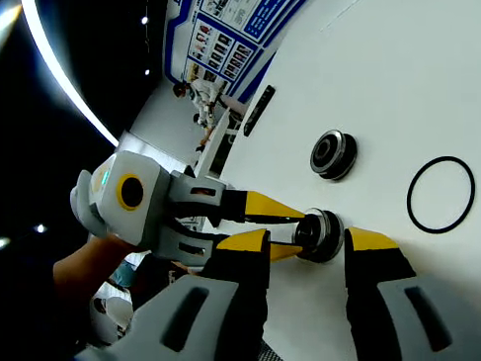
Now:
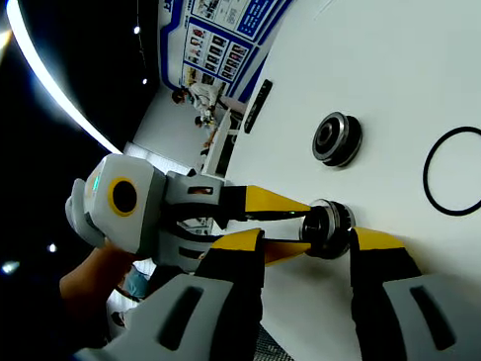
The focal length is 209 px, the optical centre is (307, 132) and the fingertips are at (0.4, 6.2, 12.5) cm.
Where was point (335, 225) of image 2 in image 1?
[325, 232]
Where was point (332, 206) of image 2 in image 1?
[324, 215]
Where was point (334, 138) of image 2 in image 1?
[331, 154]
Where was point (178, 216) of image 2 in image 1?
[179, 213]
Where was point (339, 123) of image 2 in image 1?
[336, 140]
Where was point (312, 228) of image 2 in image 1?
[304, 234]
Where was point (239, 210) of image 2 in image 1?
[239, 212]
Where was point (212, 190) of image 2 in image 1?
[215, 192]
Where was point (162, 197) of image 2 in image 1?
[166, 194]
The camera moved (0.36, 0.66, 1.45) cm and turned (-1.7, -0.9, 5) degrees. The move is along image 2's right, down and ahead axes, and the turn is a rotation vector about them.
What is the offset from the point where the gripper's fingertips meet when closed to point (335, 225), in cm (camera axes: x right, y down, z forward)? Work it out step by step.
Match in image 1: (325, 232)
Lens distortion: small
Without the rotation = (325, 232) rotated by (1.7, 0.9, -5) degrees = (336, 223)
Disparity in y = 223 − 225 = -2 px, too small to triangulate
Depth by eye ≈ 12.1 cm
Right of the camera ≈ 1.7 cm
Down from the camera ≈ 5.8 cm
Offset = (right, down, depth) − fingertips = (1.7, 5.8, 12.1) − (0.4, 6.2, 12.5) = (1.3, -0.4, -0.4) cm
Would the fingertips close on that exact spot? yes
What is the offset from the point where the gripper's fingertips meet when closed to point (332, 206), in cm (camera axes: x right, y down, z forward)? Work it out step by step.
Match in image 1: (324, 215)
Lens distortion: small
Without the rotation = (324, 215) rotated by (1.7, 0.9, -5) degrees = (334, 206)
Disparity in x = 334 − 332 = 2 px, too small to triangulate
Depth by eye ≈ 13.2 cm
Right of the camera ≈ 1.7 cm
Down from the camera ≈ 4.9 cm
Offset = (right, down, depth) − fingertips = (1.7, 4.9, 13.2) − (0.4, 6.2, 12.5) = (1.3, -1.3, 0.7) cm
Would the fingertips close on that exact spot? maybe
